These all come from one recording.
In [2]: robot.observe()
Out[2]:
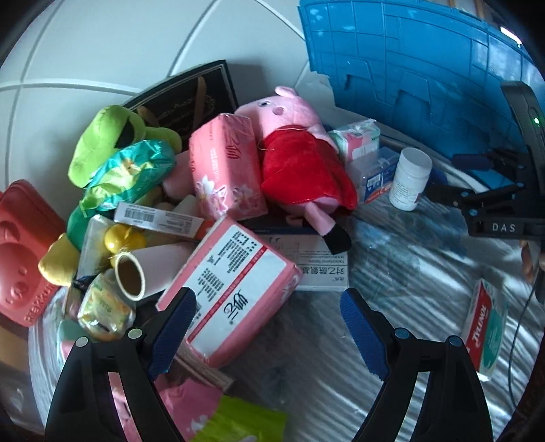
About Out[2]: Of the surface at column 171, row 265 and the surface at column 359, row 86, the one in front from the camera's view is the surface at column 171, row 265.
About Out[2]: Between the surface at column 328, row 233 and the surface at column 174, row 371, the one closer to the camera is the surface at column 174, row 371.
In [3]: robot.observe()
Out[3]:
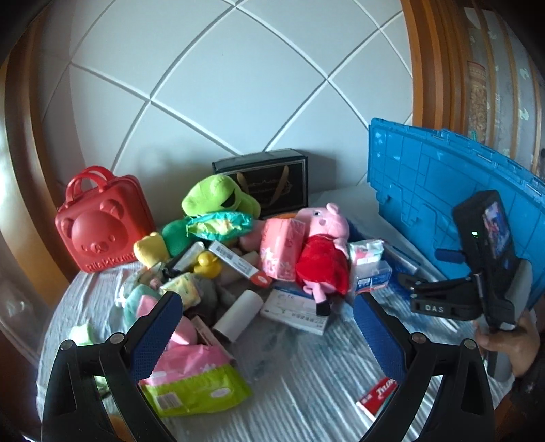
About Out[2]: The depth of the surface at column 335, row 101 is 44 cm.
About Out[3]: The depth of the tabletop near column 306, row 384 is 26 cm.
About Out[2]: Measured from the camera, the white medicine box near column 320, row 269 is 21 cm away.
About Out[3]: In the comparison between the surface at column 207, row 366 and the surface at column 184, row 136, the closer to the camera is the surface at column 207, row 366.
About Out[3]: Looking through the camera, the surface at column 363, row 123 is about 71 cm away.
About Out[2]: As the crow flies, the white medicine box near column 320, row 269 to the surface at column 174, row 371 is 18 cm.
